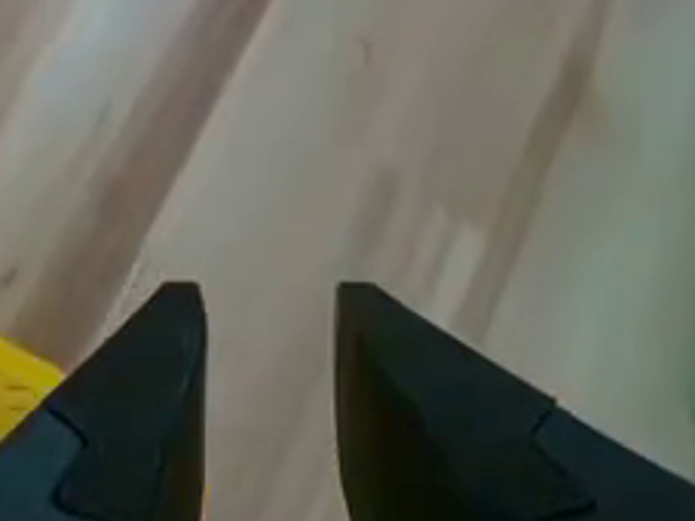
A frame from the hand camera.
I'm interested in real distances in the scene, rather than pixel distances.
the spot at (x=148, y=179) → the spot at (x=319, y=295) length ... 2 inches.
the spot at (x=433, y=200) vs the spot at (x=148, y=179) farther ... The spot at (x=433, y=200).
the spot at (x=319, y=295) distance from lens ... 10 inches.
range the spot at (x=693, y=157) to the spot at (x=433, y=200) ... 4 inches.
the spot at (x=96, y=415)/the spot at (x=522, y=10) farther from lens ... The spot at (x=522, y=10).
the spot at (x=353, y=338) camera range ... 4 inches.
